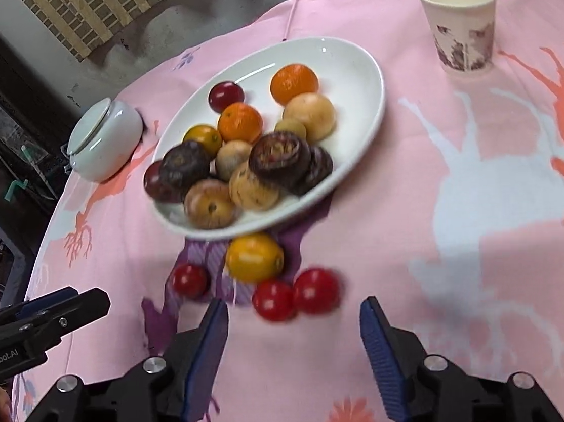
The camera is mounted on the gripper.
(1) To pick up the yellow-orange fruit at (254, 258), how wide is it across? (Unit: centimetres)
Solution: 4.2 cm
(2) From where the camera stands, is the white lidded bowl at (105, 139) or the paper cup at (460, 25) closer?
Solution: the paper cup
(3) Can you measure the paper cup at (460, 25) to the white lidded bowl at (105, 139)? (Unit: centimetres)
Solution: 44.8 cm
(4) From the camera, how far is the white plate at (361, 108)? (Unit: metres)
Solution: 0.254 m
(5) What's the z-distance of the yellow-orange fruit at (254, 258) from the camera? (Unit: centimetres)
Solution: 20.6 cm
